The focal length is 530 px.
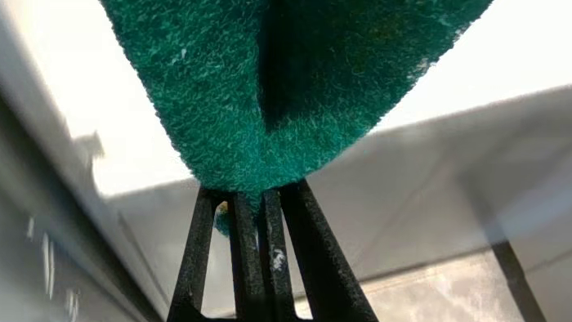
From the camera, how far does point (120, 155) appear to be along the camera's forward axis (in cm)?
35.9

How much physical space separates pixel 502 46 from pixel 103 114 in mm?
299

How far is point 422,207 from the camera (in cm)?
73.4

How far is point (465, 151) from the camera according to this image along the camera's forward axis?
583mm

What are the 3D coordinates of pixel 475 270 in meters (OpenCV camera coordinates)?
(0.398, 0.236, 1.197)

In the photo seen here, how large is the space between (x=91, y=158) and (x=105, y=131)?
0.071 feet

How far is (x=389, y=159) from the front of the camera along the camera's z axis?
0.548 m

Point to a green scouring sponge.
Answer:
(304, 15)

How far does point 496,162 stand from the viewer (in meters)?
0.635

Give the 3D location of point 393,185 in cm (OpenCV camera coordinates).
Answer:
(11.8, 2.7, 62.2)

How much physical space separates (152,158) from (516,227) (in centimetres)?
76.8

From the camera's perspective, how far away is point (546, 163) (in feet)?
2.213

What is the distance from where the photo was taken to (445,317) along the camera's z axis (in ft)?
3.734

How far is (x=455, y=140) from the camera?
0.548 m
